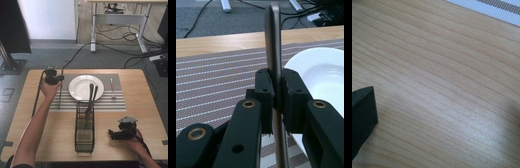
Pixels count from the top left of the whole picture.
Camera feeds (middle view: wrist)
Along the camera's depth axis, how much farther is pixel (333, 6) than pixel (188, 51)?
The depth offset of pixel (333, 6) relative to pixel (188, 51) is 1.34 m.
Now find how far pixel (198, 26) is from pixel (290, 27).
The distance separating pixel (290, 27) and pixel (198, 26) is roughly 0.82 m.
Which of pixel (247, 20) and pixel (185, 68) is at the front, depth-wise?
Of pixel (247, 20) and pixel (185, 68), the shallower in depth is pixel (185, 68).
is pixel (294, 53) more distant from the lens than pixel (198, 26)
No
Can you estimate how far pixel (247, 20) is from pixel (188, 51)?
Pixel (188, 51) and pixel (247, 20) sit about 1.27 m from each other.
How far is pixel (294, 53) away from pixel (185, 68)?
Going straight from pixel (294, 53) to pixel (185, 68) covers 0.19 m.
